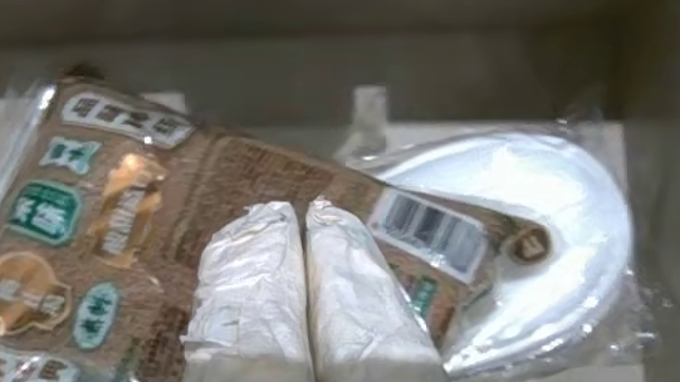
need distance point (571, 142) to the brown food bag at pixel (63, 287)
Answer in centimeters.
~24.2 centimetres
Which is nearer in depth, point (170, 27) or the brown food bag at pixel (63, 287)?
The nearer one is the brown food bag at pixel (63, 287).
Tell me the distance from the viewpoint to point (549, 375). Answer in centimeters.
Around 40.6 centimetres.
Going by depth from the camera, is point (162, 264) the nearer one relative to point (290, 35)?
yes
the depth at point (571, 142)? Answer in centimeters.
Close to 39.9 centimetres.
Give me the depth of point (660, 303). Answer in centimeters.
Its depth is about 39.6 centimetres.
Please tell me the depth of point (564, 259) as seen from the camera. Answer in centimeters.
It's 38.1 centimetres away.
